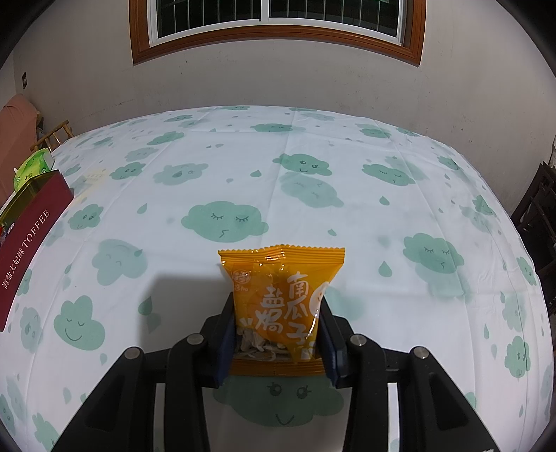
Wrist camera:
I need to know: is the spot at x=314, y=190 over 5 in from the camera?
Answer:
yes
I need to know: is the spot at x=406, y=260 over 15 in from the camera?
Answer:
no
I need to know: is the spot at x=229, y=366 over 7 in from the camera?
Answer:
no
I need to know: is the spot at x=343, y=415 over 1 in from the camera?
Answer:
yes
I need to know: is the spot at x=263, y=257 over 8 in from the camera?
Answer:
no
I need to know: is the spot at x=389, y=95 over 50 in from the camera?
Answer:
no
